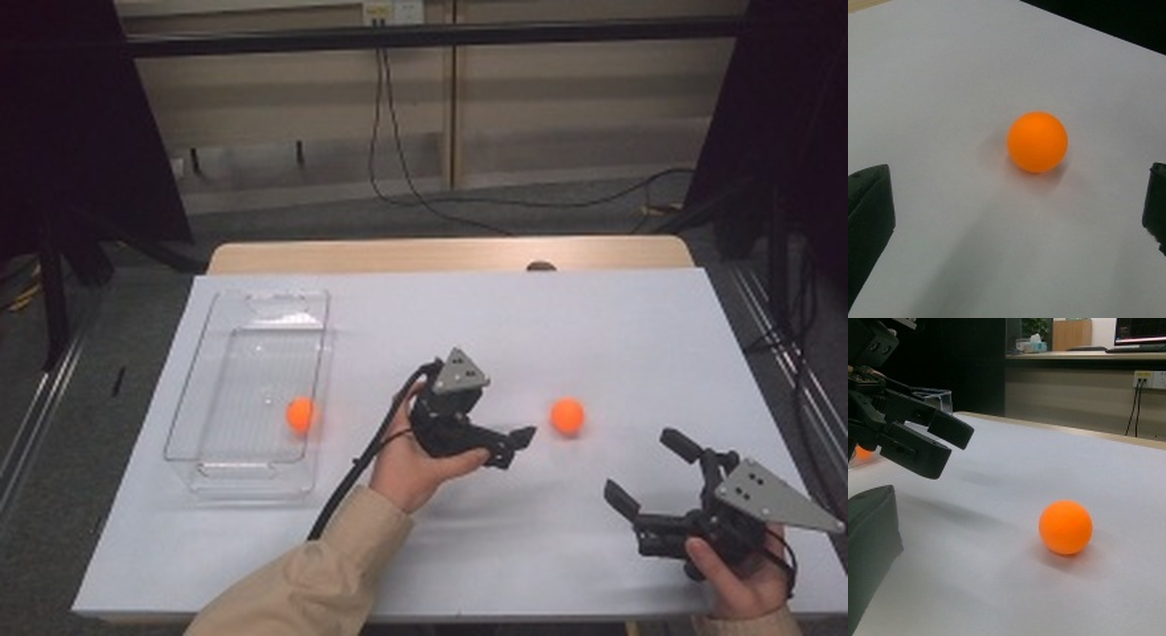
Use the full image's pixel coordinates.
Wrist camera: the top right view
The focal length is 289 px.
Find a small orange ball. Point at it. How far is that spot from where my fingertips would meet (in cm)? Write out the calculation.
Where the fingertips would meet: at (1014, 178), depth ≈ 11.4 cm
Small orange ball: at (1036, 142), depth ≈ 17.4 cm
Ahead = object depth − fingertip depth = 17.4 − 11.4 = 6.0 cm
Right of the fingertips ≈ 1.9 cm
Down from the fingertips ≈ -1.8 cm
Total distance = √(ahead² + right² + down²) = √(6.0² + 1.9² + (-1.8)²) = 6.5 cm
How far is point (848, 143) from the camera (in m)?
0.196
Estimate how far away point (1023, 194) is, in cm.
18.7
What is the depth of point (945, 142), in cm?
20.8
